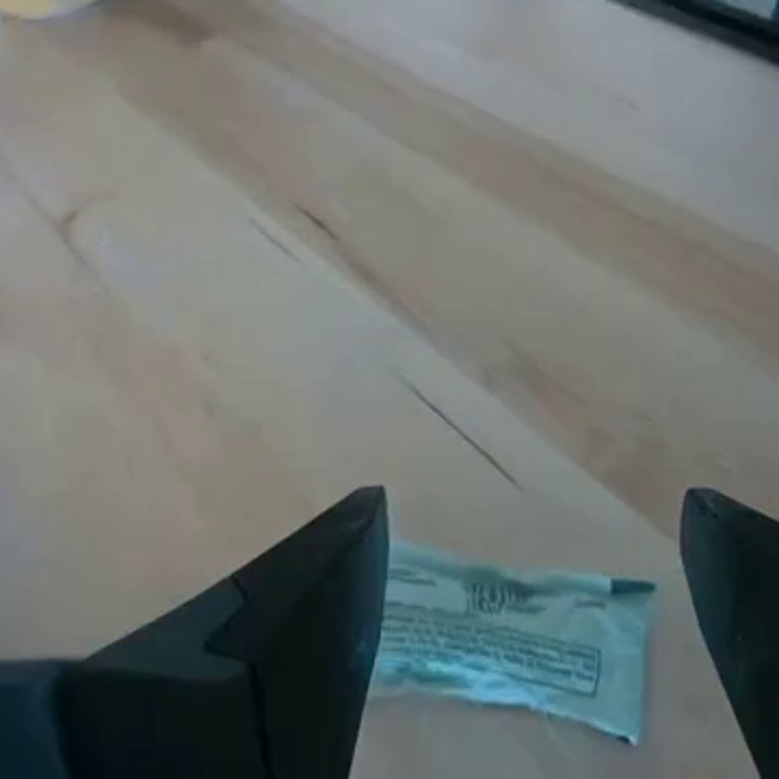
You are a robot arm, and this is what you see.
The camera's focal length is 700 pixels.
in-plane offset from the gripper axis to the packet:
left: 0.2 inches, then down: 1.0 inches
